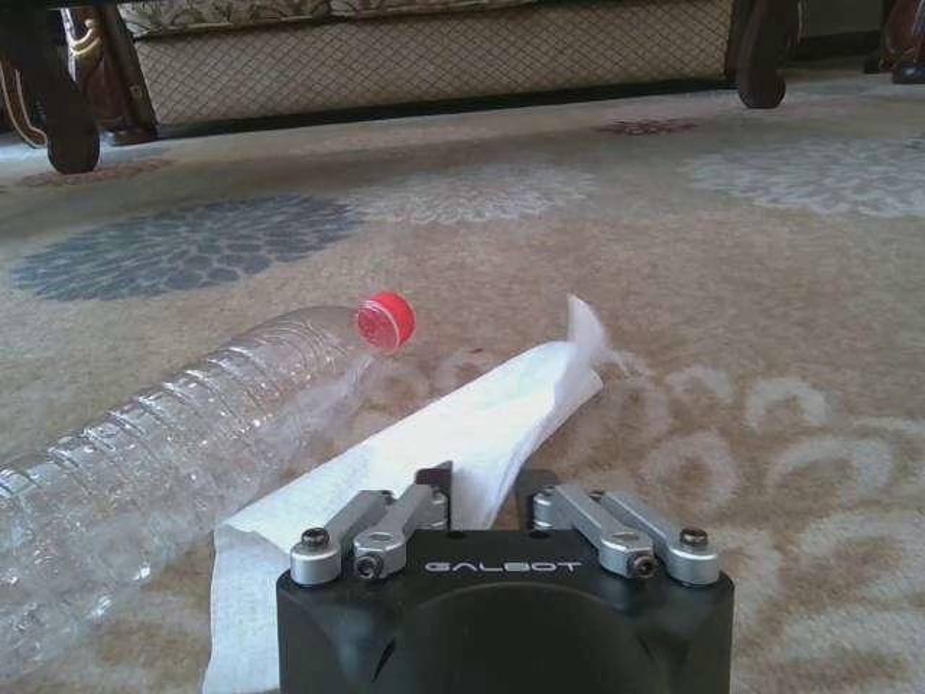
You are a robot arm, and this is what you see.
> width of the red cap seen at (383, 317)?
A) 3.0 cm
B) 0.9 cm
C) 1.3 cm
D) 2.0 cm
A
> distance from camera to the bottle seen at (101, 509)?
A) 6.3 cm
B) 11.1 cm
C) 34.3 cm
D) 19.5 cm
D
